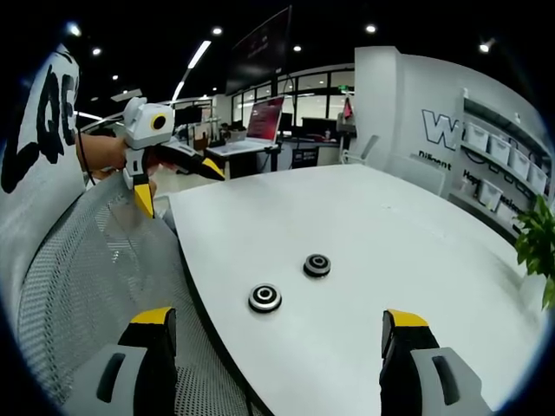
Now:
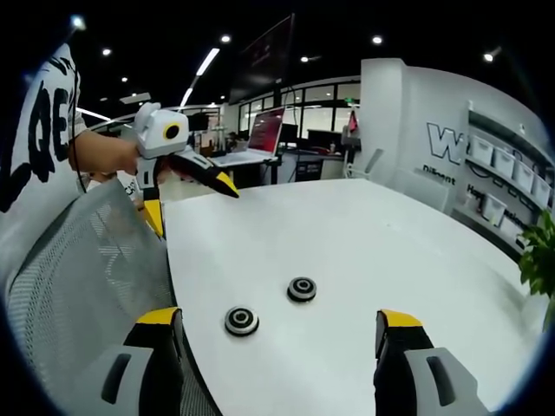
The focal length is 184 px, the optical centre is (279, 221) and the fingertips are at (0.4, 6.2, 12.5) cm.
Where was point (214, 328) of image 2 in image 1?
[238, 306]
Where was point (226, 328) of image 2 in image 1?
[251, 305]
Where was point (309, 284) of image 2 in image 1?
[323, 260]
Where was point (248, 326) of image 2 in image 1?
[272, 302]
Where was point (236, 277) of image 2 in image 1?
[252, 258]
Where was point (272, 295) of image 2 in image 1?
[289, 272]
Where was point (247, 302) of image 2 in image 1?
[268, 280]
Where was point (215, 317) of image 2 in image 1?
[238, 296]
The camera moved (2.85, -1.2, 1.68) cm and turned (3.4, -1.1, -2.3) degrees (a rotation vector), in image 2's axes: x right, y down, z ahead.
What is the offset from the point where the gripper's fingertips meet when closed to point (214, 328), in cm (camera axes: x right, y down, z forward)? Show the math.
In image 1: (238, 306)
Lens distortion: too large to triangulate
Depth by eye ≈ 20.2 cm
Right of the camera ≈ -8.5 cm
Down from the camera ≈ 14.0 cm
Offset = (right, down, depth) - fingertips = (-8.5, 14.0, 20.2) - (0.4, 6.2, 12.5) = (-8.9, 7.8, 7.7) cm
Is that point where the fingertips would close? no
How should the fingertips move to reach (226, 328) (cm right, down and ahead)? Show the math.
In image 1: (251, 305)
Lens distortion: too large to triangulate
Depth by eye ≈ 20.0 cm
Right of the camera ≈ -6.7 cm
Down from the camera ≈ 13.6 cm
Offset = (right, down, depth) - fingertips = (-6.7, 13.6, 20.0) - (0.4, 6.2, 12.5) = (-7.1, 7.4, 7.5) cm
Is that point where the fingertips would close? no
